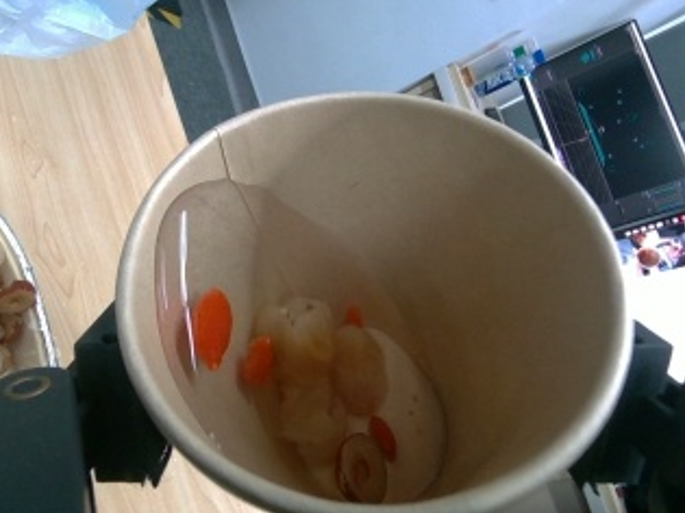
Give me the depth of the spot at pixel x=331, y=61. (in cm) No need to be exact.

About 150 centimeters

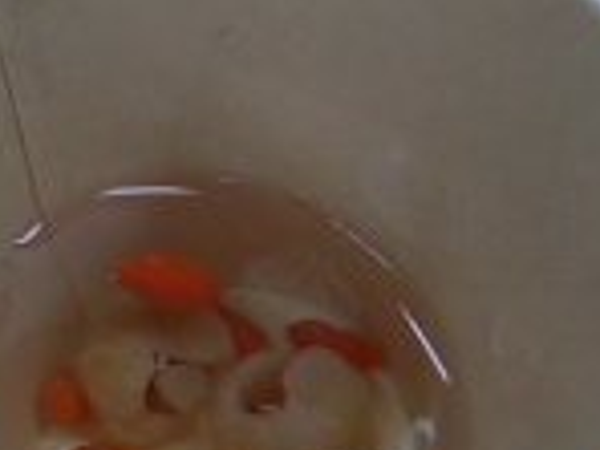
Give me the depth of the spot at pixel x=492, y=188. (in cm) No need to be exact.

About 10 centimeters

